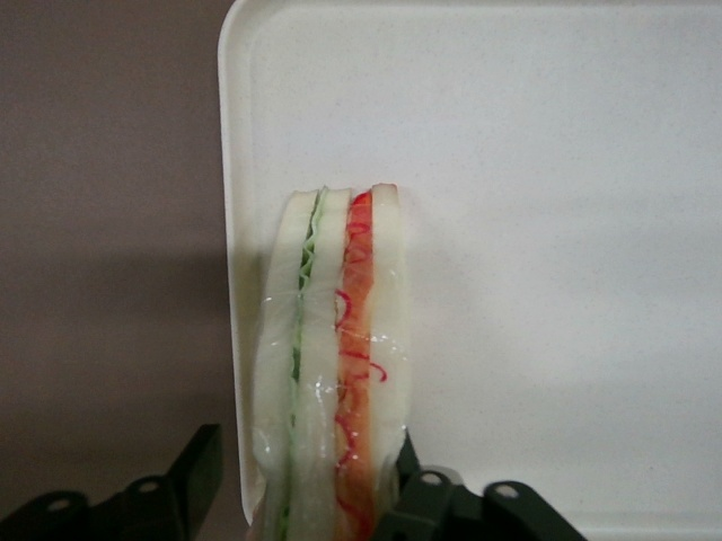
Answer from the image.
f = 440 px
Question: From where the camera stands, is the wrapped sandwich at (334, 372) or point (535, 32) closer?
Answer: the wrapped sandwich at (334, 372)

Question: Where along the depth axis is point (672, 476), counting from the camera?
Answer: 219 millimetres

Question: How far back from the lens is point (26, 423)?
Answer: 220 millimetres

Question: Which one is farther, camera-wise: point (81, 253) or point (143, 515)?
Answer: point (81, 253)

Question: Tell me the distance from the camera to point (548, 264).
Answer: 203 millimetres

Question: What's the camera's distance to point (405, 150)?
Answer: 195 millimetres

